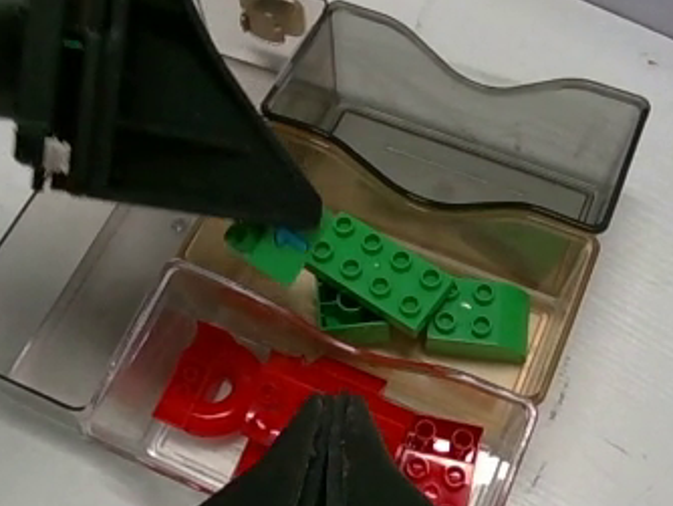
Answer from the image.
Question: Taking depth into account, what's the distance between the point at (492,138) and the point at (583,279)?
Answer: about 13 centimeters

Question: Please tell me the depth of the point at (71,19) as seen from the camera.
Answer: about 23 centimeters

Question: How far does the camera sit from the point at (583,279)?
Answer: about 31 centimeters

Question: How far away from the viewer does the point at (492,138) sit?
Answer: about 42 centimeters

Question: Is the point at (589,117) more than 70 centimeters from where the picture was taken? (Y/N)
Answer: N

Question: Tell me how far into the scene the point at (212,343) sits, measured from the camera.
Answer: about 36 centimeters

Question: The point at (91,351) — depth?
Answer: about 38 centimeters

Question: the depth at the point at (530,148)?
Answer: about 41 centimeters

